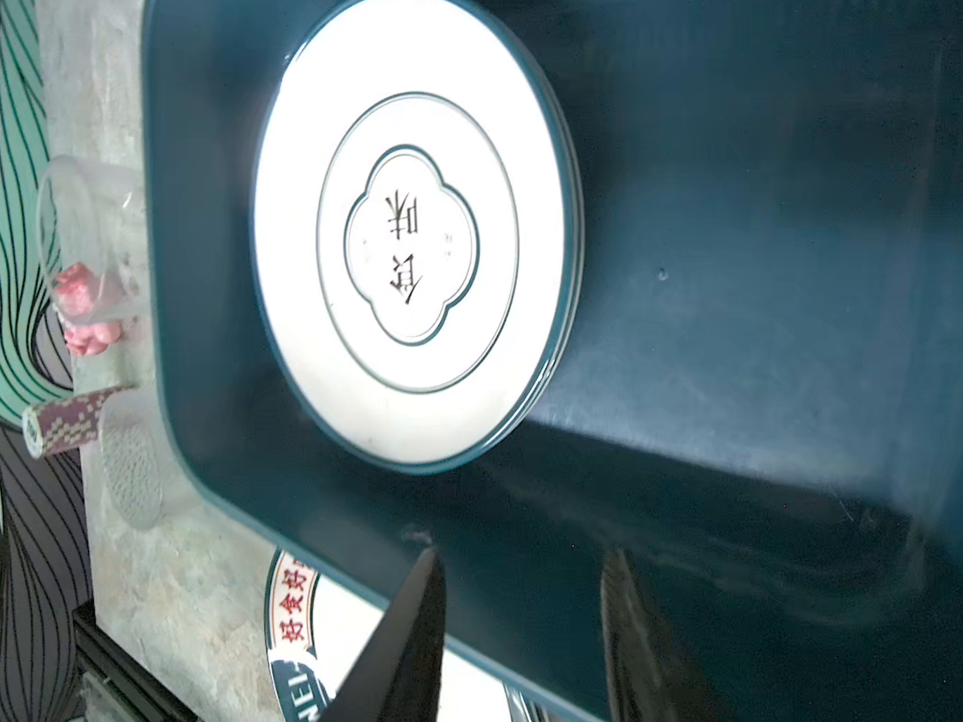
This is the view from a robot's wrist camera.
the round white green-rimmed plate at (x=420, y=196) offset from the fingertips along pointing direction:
144 millimetres
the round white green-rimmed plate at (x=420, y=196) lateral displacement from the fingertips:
41 millimetres left
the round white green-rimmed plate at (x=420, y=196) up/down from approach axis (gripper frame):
34 millimetres up
